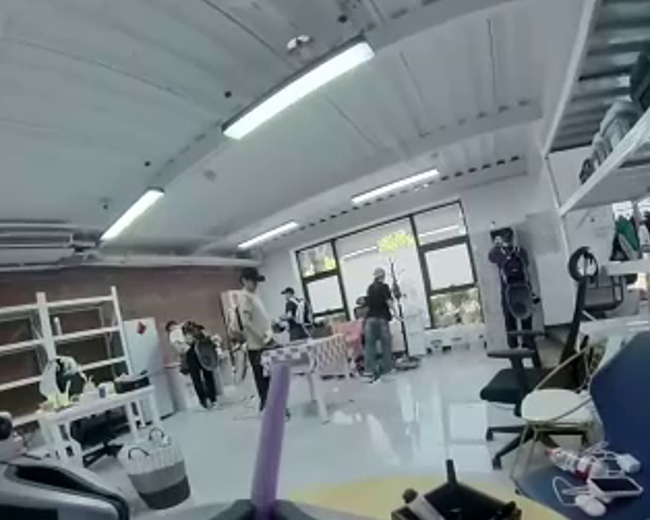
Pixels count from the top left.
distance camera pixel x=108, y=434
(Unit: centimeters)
220.4

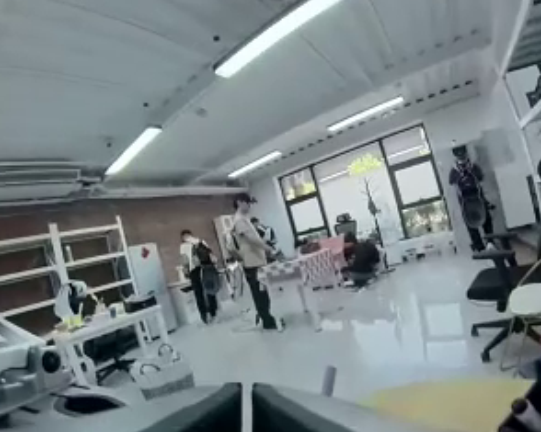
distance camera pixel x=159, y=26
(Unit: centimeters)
199.9

